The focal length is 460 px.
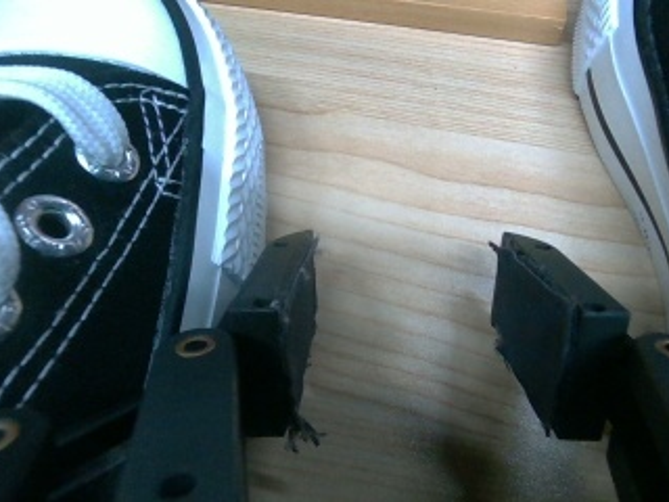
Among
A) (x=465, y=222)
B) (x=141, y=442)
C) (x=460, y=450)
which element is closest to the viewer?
(x=141, y=442)

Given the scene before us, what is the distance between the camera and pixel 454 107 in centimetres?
14.4

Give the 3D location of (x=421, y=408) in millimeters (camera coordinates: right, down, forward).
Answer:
(19, 34, 98)

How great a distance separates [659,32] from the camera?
105 mm

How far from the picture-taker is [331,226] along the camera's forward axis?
0.402ft

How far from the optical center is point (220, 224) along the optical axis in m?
0.09

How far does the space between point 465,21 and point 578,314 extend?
0.435ft

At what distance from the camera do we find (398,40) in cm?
16.2

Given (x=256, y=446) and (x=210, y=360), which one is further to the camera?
(x=256, y=446)

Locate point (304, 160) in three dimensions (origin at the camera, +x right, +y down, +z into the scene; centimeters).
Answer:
(-0.9, -2.7, 13.5)

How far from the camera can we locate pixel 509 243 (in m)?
0.09

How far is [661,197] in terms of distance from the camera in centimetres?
9.8

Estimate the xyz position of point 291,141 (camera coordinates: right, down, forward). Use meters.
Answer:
(-0.013, -0.033, 0.139)

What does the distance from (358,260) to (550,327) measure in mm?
55

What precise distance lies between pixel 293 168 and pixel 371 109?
33 mm

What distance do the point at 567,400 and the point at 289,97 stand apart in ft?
0.39

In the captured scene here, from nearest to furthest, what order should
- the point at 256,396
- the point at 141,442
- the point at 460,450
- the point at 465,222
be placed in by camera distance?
the point at 141,442 < the point at 256,396 < the point at 460,450 < the point at 465,222

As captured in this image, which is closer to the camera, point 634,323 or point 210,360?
point 210,360

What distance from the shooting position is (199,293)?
0.08m

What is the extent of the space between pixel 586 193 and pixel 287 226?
85 millimetres

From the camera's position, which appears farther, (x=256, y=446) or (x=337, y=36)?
(x=337, y=36)

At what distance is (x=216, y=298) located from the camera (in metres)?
0.08
